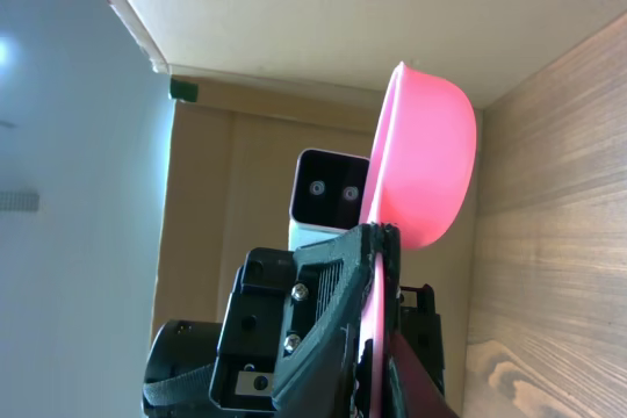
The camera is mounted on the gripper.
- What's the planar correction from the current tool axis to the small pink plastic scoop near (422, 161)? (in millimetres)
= 18 to the right, 34 up
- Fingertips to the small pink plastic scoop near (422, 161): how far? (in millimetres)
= 60
